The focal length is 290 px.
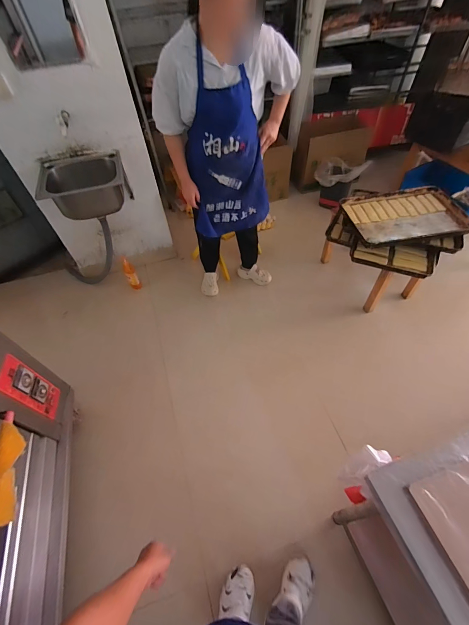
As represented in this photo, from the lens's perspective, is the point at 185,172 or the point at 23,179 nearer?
the point at 185,172

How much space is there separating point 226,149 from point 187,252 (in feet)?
3.691

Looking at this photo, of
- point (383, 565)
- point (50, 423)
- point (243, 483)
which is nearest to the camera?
point (383, 565)

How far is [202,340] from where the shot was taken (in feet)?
6.559

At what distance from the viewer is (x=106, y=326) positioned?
2.103 m

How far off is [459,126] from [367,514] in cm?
248.6

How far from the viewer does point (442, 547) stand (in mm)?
606

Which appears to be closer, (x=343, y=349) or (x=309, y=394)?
(x=309, y=394)

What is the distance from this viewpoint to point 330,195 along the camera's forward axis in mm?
2600

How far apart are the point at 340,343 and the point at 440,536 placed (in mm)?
1450

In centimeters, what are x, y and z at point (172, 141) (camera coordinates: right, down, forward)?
(-28.5, -78.3, 135.4)

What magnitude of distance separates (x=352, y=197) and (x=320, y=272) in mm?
604

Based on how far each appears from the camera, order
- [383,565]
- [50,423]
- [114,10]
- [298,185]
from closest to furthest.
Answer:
[383,565], [50,423], [114,10], [298,185]

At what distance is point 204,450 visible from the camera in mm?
1659

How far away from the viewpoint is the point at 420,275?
4.889 feet

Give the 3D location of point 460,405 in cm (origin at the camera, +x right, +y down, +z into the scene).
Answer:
(119.4, 49.4, 150.1)

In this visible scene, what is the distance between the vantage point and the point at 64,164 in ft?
5.282

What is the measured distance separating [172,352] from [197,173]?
1085 millimetres

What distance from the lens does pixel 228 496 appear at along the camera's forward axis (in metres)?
1.527

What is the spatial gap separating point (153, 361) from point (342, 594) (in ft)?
5.299

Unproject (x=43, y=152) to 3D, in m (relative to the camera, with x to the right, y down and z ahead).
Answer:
(-1.039, -0.871, 1.613)

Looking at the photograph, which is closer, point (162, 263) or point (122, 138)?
point (122, 138)

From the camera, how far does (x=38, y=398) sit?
1.297 m
